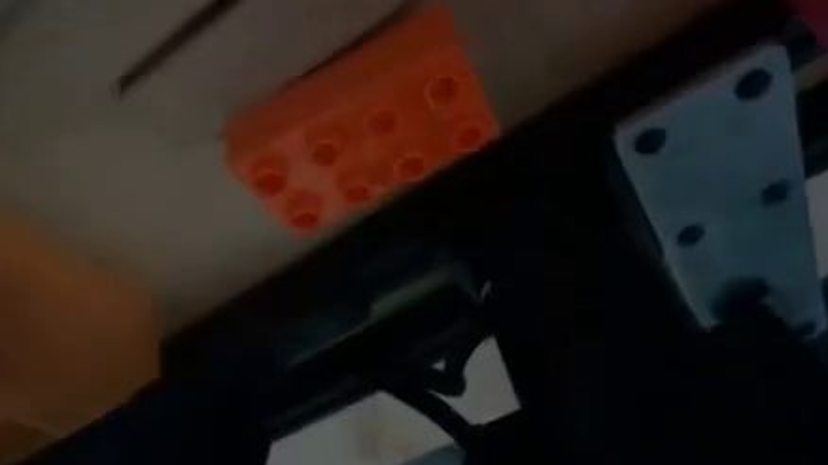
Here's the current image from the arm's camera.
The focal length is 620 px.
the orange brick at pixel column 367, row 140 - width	4 cm
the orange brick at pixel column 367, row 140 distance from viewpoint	15 cm
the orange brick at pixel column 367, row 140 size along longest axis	6 cm
